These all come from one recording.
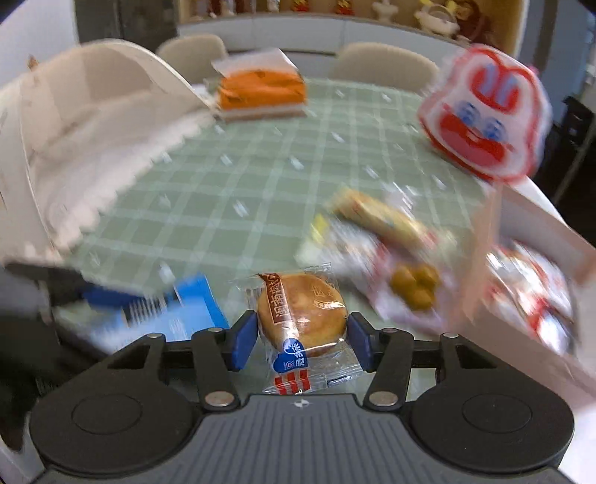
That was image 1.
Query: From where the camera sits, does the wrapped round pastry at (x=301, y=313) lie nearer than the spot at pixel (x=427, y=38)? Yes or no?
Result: Yes
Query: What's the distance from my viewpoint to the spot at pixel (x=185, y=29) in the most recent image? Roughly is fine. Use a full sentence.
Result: The distance between the lens and the spot at pixel (x=185, y=29) in the most recent image is 972 millimetres.
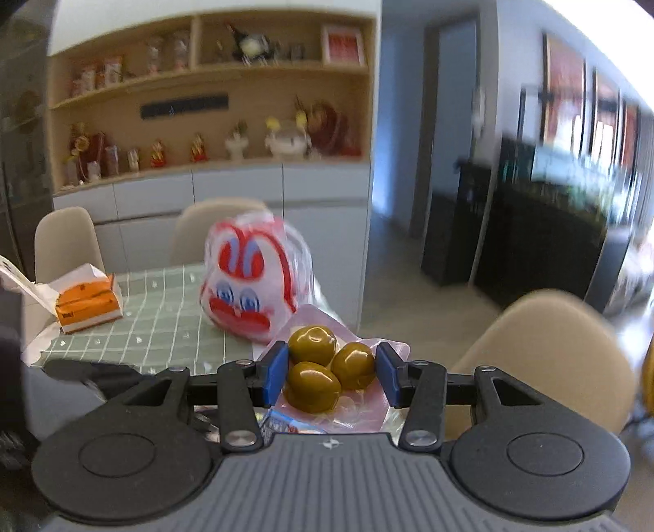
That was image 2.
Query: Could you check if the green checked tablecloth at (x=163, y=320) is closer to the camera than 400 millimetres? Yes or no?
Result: No
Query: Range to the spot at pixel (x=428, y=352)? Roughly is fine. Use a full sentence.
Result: From the lens, the spot at pixel (x=428, y=352) is about 1657 millimetres away.
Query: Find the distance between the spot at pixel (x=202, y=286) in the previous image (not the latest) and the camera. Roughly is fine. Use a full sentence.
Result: The distance between the camera and the spot at pixel (x=202, y=286) in the previous image (not the latest) comes out to 208 millimetres.
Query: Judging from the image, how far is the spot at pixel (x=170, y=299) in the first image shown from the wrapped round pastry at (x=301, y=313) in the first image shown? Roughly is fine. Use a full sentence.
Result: As the crow flies, the spot at pixel (x=170, y=299) in the first image shown to the wrapped round pastry at (x=301, y=313) in the first image shown is 121 millimetres.
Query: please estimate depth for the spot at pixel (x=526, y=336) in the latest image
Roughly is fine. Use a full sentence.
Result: In camera coordinates, the spot at pixel (x=526, y=336) in the latest image has a depth of 503 millimetres.
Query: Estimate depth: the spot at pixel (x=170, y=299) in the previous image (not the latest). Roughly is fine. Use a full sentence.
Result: From the lens, the spot at pixel (x=170, y=299) in the previous image (not the latest) is about 195 millimetres away.
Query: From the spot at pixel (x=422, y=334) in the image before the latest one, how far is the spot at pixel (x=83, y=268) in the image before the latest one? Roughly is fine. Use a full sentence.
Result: In the real scene, the spot at pixel (x=422, y=334) in the image before the latest one and the spot at pixel (x=83, y=268) in the image before the latest one are separated by 342 millimetres, point to point.
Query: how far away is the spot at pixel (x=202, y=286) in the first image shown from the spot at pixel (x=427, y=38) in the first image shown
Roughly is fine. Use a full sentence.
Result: The real-world distance between the spot at pixel (x=427, y=38) in the first image shown and the spot at pixel (x=202, y=286) in the first image shown is approximately 1339 millimetres.
